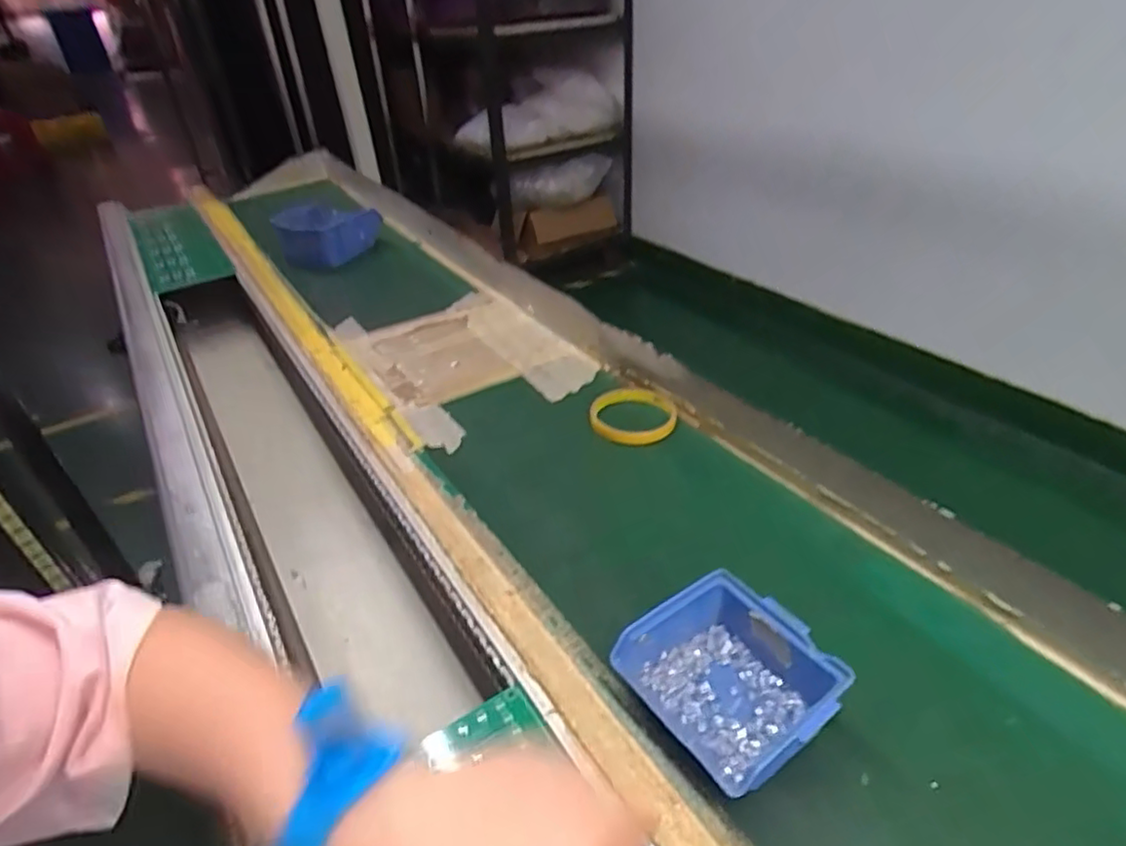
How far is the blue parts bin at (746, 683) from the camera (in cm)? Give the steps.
Edges: (667, 599), (802, 748)
Actual span: about 11.8 cm
Apparent span = sqrt((802 - 667)^2 + (748 - 599)^2) = 201 px
Focal length: about 640 px
Distance = focal length * actual span / apparent span = 640 * 11.8 / 201 = 37.6 cm
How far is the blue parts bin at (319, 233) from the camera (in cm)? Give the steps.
Edges: (270, 223), (382, 223)
Actual span: about 20.4 cm
Apparent span = 382 - 270 = 112 px
Distance = focal length * actual span / apparent span = 640 * 20.4 / 112 = 116.6 cm
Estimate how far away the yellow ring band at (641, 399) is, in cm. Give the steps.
Edges: (589, 416), (678, 416)
Actual span: about 9.1 cm
Apparent span = 678 - 589 = 89 px
Distance = focal length * actual span / apparent span = 640 * 9.1 / 89 = 65.4 cm
